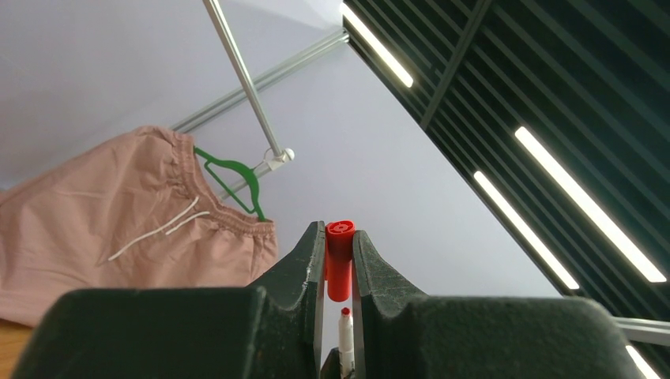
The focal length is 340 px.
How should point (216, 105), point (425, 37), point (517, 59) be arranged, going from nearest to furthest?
point (216, 105) → point (517, 59) → point (425, 37)

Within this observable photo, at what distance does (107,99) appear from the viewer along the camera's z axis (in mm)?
739

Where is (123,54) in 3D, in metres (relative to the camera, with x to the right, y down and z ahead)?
(-0.435, -0.278, 0.674)

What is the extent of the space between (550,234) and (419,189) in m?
2.808

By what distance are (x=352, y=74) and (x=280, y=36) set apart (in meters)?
0.241

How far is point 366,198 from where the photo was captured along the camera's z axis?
0.932 metres

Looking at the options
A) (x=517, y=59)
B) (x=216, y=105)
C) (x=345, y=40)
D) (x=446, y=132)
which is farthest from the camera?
(x=446, y=132)

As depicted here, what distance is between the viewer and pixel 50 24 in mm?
554

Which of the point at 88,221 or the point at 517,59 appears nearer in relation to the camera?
the point at 88,221

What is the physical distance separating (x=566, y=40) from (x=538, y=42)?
6.69 inches

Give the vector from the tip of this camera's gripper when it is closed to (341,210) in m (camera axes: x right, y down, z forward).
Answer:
(0.002, 0.028, 0.770)

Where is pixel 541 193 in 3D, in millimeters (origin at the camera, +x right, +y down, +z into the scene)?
(1703, 7, 2876)

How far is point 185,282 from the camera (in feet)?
2.351

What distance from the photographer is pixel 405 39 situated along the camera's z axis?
3037 millimetres

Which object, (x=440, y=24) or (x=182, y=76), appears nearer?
(x=182, y=76)

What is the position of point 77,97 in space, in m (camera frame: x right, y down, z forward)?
(-0.539, -0.195, 0.689)

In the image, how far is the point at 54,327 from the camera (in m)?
0.032

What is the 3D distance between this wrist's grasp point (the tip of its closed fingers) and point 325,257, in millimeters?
23

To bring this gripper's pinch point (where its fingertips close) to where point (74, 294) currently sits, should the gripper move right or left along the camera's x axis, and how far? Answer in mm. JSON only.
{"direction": "left", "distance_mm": 27}

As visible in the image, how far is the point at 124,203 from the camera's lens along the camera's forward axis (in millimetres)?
653

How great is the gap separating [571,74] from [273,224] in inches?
86.26

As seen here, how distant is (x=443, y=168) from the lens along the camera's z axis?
96.7cm

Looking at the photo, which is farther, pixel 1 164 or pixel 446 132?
pixel 446 132

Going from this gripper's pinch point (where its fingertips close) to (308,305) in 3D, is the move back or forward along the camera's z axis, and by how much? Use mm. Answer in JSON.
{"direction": "back", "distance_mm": 75}

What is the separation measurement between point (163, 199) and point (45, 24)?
33.7cm

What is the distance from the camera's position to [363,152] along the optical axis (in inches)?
38.28

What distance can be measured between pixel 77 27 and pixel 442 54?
2680 mm
